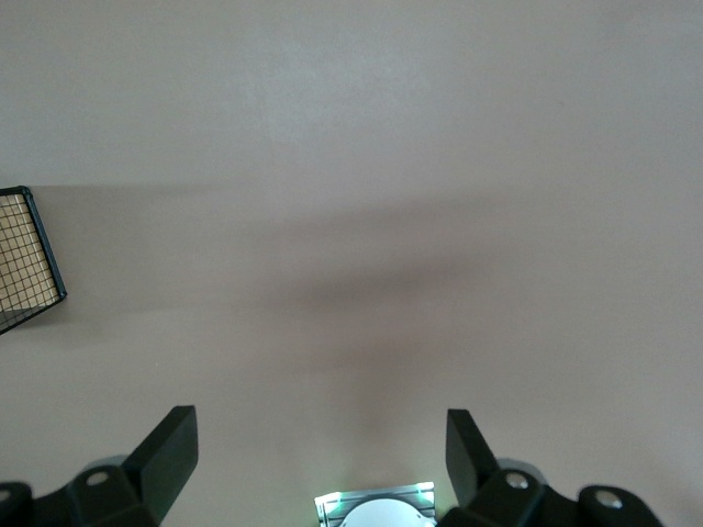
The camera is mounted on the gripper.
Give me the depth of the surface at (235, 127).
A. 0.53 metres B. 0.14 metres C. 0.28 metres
A. 0.53 metres

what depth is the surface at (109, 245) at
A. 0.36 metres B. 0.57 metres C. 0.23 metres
B. 0.57 metres

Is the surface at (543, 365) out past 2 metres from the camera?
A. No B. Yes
A. No

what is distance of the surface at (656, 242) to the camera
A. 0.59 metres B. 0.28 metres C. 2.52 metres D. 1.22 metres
A. 0.59 metres

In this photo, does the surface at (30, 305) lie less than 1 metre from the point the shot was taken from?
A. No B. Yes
B. Yes

